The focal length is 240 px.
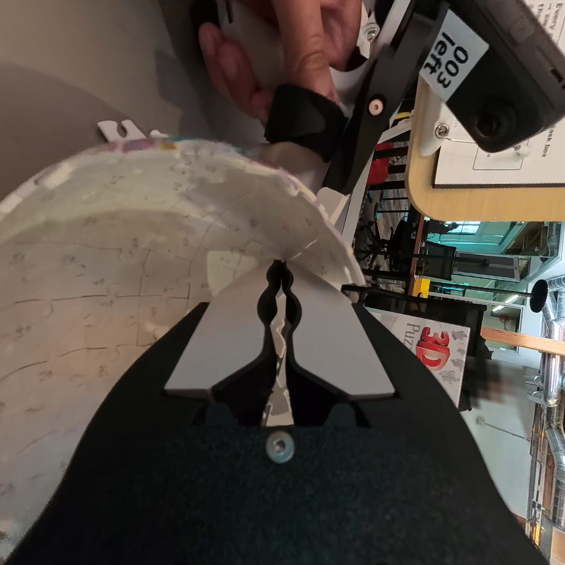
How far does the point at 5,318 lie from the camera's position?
8.2cm

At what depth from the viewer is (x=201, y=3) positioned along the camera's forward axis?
12.6cm

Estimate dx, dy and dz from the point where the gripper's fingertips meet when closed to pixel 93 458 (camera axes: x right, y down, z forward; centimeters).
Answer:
(-4.0, 4.8, -9.3)

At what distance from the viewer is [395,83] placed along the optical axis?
0.100m

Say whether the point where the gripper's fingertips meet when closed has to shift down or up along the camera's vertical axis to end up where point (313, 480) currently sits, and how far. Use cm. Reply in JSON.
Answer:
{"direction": "down", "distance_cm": 4.8}

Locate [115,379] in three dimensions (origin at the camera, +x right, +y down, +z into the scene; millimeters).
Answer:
(-85, 50, 121)

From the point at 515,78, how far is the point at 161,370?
0.203 meters

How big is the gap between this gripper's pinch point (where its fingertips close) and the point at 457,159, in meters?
0.213

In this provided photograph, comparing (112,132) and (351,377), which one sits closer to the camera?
(351,377)

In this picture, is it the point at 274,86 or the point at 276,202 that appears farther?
the point at 274,86

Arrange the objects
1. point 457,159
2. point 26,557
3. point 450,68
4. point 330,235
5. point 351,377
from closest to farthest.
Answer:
point 26,557
point 351,377
point 330,235
point 450,68
point 457,159

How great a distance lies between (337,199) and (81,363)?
14.5cm

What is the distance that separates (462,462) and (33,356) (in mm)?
141

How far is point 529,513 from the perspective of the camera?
4085 mm

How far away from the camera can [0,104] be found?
0.292 feet

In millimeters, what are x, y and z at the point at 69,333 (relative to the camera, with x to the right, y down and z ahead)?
(-92, 22, 103)

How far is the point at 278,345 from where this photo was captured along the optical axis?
240mm

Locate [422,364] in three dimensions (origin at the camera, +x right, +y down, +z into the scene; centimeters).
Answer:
(4.2, 2.5, 7.2)

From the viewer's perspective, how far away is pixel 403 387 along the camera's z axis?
65 millimetres

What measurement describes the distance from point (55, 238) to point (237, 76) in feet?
0.398

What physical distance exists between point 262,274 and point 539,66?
0.548ft

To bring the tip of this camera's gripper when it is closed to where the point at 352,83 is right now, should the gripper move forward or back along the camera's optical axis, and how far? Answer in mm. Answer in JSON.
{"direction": "back", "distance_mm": 18}

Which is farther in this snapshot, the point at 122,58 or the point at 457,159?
the point at 457,159

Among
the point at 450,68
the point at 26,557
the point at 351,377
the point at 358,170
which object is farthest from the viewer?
the point at 450,68

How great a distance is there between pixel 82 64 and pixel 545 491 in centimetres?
659.5

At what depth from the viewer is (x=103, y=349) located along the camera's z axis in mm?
117

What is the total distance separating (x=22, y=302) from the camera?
85mm
